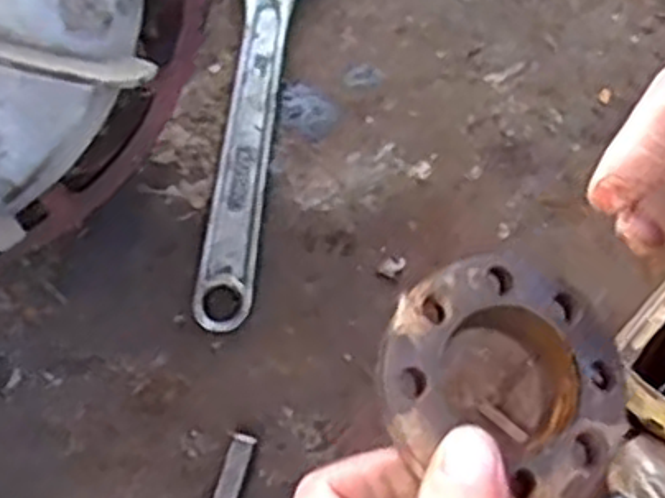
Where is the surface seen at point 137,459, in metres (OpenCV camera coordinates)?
(-0.123, 0.133, 0.647)

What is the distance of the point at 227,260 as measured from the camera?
67.5cm

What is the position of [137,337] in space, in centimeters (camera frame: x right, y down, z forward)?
(-12.9, 5.8, 67.3)

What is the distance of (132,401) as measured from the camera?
2.167 feet

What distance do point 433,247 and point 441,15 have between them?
18.8 cm

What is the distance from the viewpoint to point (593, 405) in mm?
311

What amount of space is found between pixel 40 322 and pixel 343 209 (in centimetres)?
21.8

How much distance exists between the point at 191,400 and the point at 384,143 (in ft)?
0.73

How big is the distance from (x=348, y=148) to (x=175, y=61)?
24.3 centimetres

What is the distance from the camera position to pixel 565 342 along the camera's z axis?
0.32 meters

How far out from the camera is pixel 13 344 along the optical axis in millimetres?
673

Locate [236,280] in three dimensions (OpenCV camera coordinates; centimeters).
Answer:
(-6.4, 2.0, 67.4)

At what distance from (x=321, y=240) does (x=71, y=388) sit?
19.1cm

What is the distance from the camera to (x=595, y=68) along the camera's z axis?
0.74 m

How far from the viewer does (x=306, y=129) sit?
2.360 feet

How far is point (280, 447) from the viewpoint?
2.124ft

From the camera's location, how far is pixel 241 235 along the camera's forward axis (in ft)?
2.23
